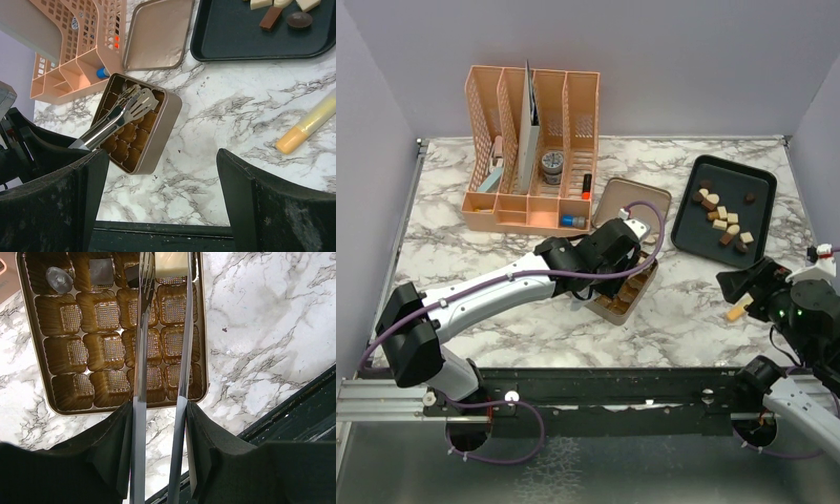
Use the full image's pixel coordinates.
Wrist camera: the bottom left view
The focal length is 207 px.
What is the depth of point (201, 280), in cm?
21.0
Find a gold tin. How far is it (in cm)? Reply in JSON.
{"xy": [203, 357], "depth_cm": 22.9}
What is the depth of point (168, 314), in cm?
26.3
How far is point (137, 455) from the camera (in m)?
0.124
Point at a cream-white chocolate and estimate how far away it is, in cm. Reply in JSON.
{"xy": [171, 262], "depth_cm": 14.9}
